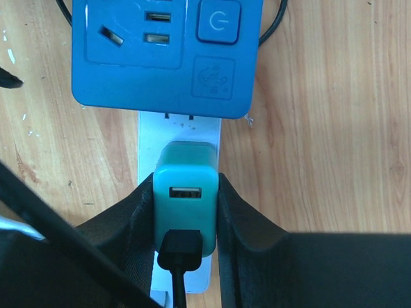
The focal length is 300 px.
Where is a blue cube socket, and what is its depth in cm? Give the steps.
Position in the image: (166, 38)
Opposite edges: (72, 43), (257, 47)
Span in the image = √((257 - 72)² + (47 - 43)²) = 185 px
Real span ≈ 5.7 cm
Depth = focal length × real span / span in the image = 300 × 5.7 / 185 = 9.2 cm
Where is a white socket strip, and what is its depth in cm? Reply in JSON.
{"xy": [179, 132], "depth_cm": 14.9}
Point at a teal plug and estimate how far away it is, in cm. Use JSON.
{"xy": [185, 177], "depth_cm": 11.5}
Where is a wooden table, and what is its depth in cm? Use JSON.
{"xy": [360, 115], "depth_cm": 18.1}
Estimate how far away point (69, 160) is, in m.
0.196
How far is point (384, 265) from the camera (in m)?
0.032
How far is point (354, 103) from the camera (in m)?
0.180
